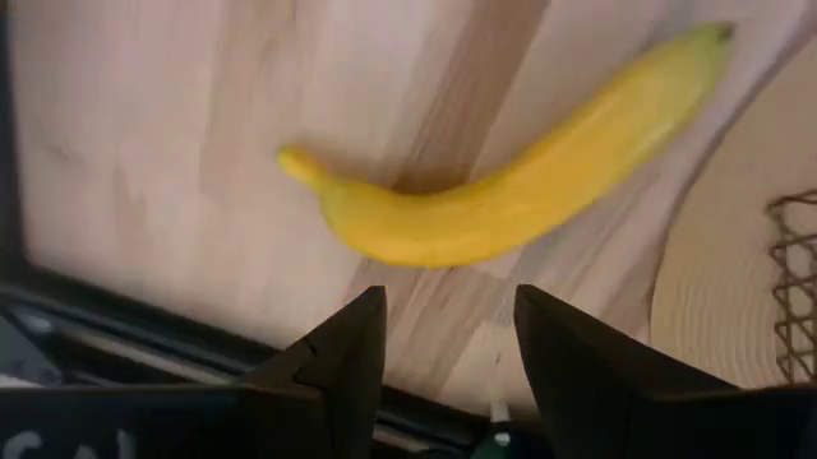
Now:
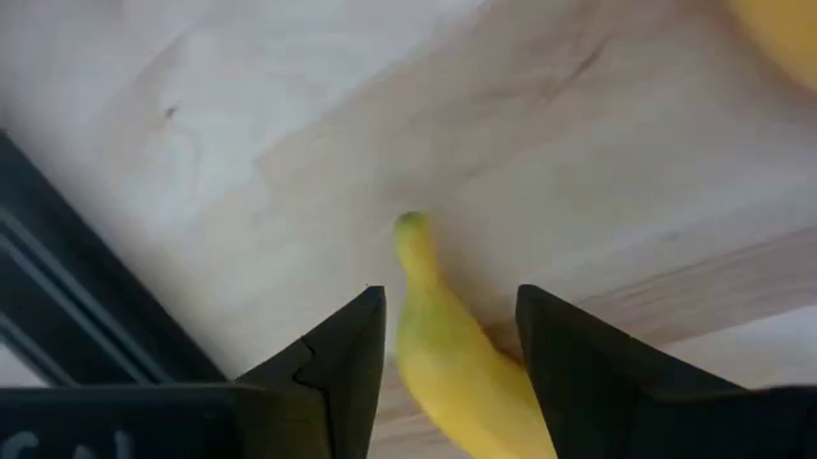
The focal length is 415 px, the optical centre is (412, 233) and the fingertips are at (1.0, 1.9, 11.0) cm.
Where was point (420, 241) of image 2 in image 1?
[296, 159]
